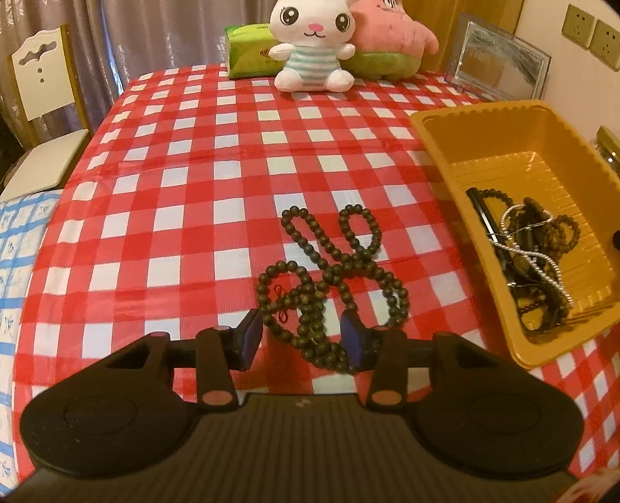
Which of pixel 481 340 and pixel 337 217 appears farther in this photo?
pixel 337 217

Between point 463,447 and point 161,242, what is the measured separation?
229 millimetres

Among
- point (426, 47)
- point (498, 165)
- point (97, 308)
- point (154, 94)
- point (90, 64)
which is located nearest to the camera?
point (97, 308)

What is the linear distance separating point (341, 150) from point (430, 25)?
425mm

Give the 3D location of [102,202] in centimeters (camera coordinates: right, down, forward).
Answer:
(-19.4, -4.1, 23.1)

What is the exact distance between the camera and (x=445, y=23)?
41.0 cm

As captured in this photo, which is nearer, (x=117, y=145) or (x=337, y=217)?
(x=337, y=217)

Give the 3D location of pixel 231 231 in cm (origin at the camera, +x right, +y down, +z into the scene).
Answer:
(-5.6, -1.1, 22.4)

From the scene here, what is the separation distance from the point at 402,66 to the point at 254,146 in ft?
0.999

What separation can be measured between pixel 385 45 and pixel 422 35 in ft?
0.323

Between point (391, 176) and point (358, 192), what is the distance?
0.047 m

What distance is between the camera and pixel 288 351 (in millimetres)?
172

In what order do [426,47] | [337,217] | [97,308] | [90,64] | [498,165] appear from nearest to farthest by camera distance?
[97,308] → [337,217] → [498,165] → [426,47] → [90,64]

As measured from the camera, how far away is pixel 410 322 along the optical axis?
7.41 inches

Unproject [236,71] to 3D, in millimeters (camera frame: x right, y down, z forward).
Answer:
(-102, -270, 383)

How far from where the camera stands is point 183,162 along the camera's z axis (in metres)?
0.270

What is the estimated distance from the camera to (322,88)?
374 mm

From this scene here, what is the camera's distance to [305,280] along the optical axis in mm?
199

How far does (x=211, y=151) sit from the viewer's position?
0.931 ft

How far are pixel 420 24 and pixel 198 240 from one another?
1.672 ft

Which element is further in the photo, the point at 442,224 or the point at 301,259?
the point at 442,224

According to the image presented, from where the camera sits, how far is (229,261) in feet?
0.682

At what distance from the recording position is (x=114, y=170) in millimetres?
258
